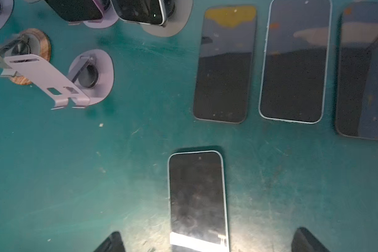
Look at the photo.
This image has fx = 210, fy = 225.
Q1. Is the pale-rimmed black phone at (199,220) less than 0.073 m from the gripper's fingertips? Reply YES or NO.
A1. NO

